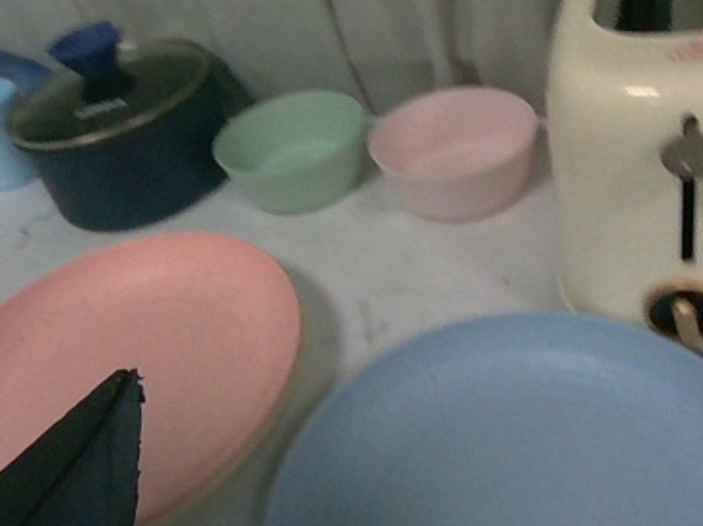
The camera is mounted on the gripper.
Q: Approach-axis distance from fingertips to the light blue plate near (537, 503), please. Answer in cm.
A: Still 15.1cm.
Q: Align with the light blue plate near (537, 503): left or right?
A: Hmm, right.
